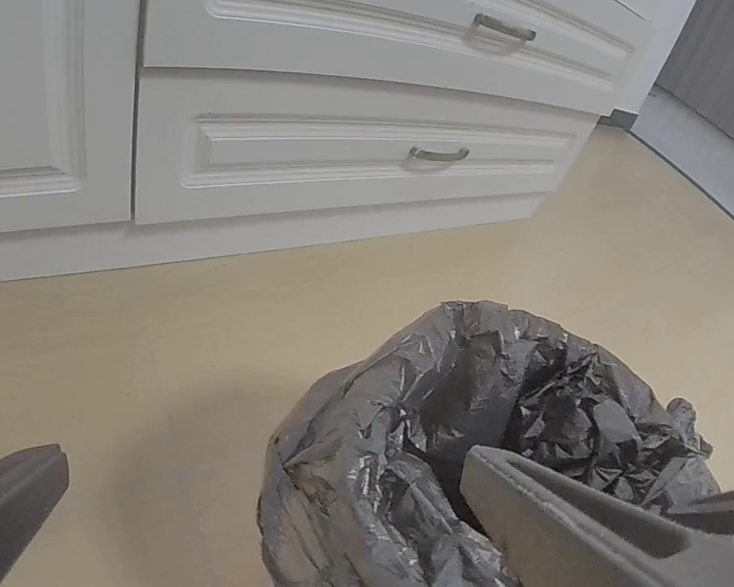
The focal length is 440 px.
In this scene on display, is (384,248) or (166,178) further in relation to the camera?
(384,248)

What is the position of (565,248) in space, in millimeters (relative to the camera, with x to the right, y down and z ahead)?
(423, -87, 918)

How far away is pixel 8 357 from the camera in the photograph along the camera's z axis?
34.4cm

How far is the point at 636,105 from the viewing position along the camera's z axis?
2.07 metres

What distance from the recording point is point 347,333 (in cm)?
54.4

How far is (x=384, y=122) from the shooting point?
1.651ft

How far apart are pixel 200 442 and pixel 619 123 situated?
2.45 meters

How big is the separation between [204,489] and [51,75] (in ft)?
1.25

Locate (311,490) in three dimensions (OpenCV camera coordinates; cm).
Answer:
(-1.8, 7.2, 15.3)

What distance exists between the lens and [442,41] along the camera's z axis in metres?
0.44

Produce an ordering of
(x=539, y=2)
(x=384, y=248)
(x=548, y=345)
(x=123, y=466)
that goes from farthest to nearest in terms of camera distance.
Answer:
(x=384, y=248)
(x=539, y=2)
(x=123, y=466)
(x=548, y=345)

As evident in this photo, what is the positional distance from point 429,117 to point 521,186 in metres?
0.33

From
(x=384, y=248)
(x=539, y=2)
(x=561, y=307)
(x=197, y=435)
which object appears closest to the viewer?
(x=197, y=435)

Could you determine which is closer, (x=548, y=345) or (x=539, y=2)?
(x=548, y=345)

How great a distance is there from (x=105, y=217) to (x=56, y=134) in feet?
0.37

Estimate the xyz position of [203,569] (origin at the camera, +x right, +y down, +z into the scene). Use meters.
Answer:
(-0.121, 0.231, 0.314)

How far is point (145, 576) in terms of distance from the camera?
290mm

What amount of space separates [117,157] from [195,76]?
10.9 cm

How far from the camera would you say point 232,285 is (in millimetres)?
525

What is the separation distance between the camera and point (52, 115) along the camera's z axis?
287 mm

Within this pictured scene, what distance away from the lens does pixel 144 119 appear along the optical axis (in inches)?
13.31

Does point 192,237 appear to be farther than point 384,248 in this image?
No

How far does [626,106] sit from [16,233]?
2.52 meters
